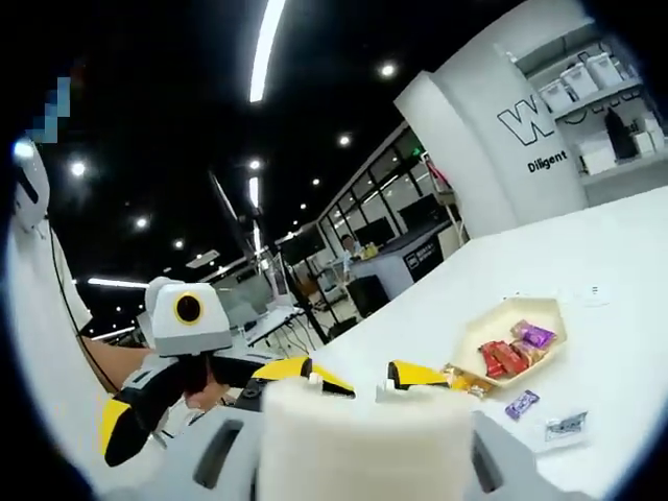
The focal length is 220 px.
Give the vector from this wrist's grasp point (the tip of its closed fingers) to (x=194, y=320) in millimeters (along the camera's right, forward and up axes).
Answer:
(-141, 23, 4)

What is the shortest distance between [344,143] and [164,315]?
412.8cm

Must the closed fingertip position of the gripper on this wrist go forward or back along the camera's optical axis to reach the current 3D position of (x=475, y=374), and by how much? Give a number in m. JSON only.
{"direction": "forward", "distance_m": 0.119}

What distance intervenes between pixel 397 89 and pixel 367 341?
357.0 cm

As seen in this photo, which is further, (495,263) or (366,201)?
(366,201)

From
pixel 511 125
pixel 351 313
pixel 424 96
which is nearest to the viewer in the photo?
pixel 511 125

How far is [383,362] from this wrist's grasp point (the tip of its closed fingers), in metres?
0.387

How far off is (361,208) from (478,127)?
3.311m

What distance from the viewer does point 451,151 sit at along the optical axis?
217.2 centimetres

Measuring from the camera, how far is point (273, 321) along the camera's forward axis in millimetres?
913

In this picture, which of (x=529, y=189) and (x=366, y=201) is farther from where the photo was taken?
(x=366, y=201)

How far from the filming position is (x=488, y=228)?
2.214m

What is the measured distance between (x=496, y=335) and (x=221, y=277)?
558.8 centimetres

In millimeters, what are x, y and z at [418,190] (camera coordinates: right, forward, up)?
(1262, 3653, 1256)

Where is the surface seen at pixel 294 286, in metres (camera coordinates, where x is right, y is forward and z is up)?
(-0.257, 1.060, -0.126)

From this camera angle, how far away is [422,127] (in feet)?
7.569

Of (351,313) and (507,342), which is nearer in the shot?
(507,342)

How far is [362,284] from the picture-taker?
2.856m

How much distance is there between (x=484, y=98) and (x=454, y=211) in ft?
5.044

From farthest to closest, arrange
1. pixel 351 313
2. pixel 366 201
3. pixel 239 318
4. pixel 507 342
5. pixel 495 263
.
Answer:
pixel 366 201 → pixel 239 318 → pixel 351 313 → pixel 495 263 → pixel 507 342

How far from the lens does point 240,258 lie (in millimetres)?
4962

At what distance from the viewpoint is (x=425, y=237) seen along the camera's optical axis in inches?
95.23

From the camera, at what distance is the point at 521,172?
175.6cm

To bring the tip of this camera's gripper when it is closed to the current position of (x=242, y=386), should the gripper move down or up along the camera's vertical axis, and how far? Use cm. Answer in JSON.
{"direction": "down", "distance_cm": 6.1}

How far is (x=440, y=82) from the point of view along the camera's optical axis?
1.909 m

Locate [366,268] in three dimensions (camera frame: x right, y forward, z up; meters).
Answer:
(0.259, 2.888, -0.103)

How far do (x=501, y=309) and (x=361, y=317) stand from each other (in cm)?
290.4
